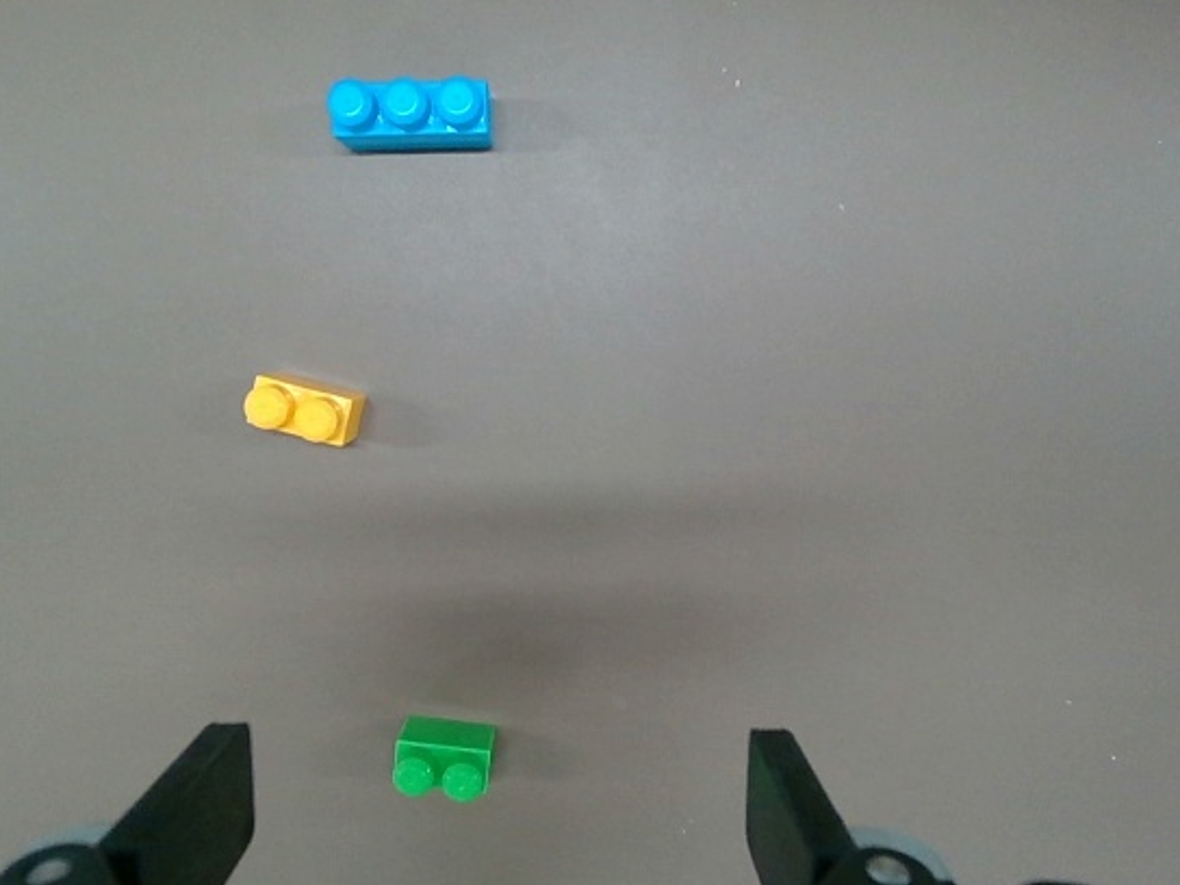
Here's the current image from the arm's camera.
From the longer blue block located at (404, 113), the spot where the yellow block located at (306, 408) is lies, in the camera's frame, 0.06 meters to the left, 0.17 meters down and 0.03 meters forward.
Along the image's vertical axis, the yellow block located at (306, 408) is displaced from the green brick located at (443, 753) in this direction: up.
